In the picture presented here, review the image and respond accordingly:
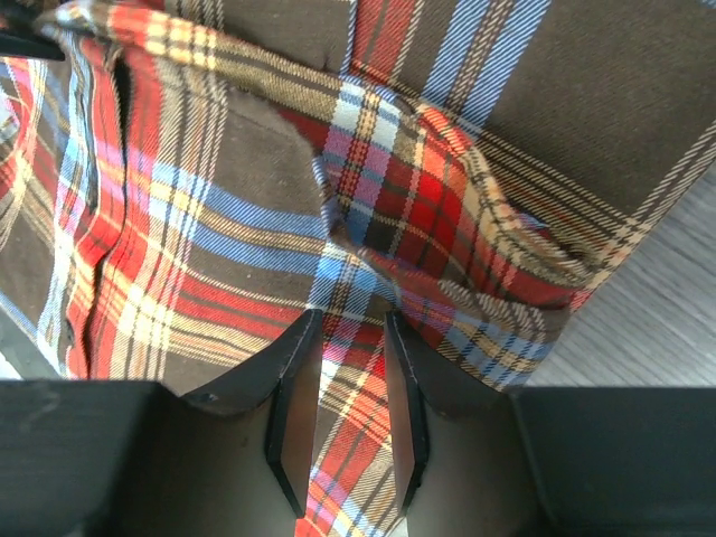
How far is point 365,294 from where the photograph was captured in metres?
0.138

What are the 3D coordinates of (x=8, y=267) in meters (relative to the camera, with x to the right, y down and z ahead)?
(-0.181, 0.000, 0.223)

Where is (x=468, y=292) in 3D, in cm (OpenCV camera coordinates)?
(3.1, 0.7, 12.5)

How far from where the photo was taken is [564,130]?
0.349 ft

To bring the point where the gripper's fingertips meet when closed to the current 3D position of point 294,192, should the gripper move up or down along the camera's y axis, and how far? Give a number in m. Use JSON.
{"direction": "up", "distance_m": 0.041}

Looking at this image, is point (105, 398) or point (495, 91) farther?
point (495, 91)

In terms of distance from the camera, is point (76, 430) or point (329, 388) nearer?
point (76, 430)

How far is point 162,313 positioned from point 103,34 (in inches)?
3.86

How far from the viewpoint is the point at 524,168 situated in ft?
0.376

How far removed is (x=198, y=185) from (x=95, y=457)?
0.125m

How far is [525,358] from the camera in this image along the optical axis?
0.125 meters

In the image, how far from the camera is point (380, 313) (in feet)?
0.457

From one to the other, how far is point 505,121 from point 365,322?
2.85 inches

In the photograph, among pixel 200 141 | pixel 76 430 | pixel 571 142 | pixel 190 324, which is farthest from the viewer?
pixel 190 324

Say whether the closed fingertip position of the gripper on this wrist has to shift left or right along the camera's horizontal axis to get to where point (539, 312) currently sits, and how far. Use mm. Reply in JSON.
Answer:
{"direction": "right", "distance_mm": 51}

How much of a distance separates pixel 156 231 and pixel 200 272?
0.078ft

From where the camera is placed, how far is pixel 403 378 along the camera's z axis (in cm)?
8.9

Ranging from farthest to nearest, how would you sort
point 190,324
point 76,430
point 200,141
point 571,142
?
point 190,324 → point 200,141 → point 571,142 → point 76,430

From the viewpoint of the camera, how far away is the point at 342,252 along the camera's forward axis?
0.135m

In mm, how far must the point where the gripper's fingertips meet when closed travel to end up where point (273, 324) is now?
28

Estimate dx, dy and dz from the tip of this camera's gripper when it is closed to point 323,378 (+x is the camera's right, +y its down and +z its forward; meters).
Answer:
(-0.010, 0.021, 0.006)

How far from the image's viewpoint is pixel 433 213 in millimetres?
127

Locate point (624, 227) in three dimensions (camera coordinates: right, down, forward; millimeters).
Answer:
(65, -10, 107)

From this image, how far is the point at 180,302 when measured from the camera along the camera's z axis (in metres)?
0.162

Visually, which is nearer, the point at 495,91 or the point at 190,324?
the point at 495,91

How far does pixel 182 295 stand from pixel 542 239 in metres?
0.123

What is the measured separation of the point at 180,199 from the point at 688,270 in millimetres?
153
